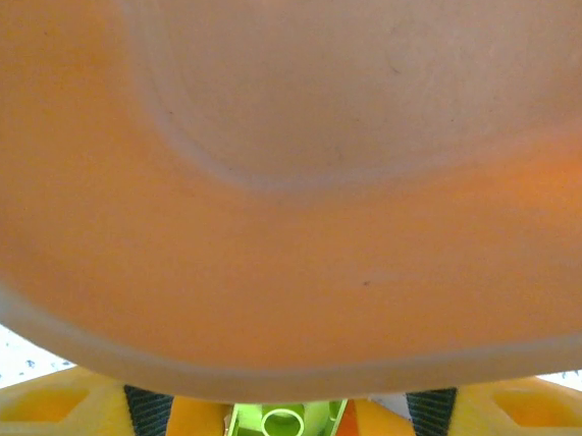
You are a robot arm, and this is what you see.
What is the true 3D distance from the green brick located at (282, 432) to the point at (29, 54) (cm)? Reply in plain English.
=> The 3D distance between the green brick located at (282, 432) and the point at (29, 54) comes to 11.8 centimetres.
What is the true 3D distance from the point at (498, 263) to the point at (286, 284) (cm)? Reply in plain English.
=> The 3D distance between the point at (498, 263) and the point at (286, 284) comes to 3.5 centimetres.
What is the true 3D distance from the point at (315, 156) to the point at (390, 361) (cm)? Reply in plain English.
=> The 3D distance between the point at (315, 156) and the point at (390, 361) comes to 6.7 centimetres.
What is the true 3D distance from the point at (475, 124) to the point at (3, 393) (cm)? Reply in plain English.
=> The 3D distance between the point at (475, 124) and the point at (3, 393) comes to 11.7 centimetres.
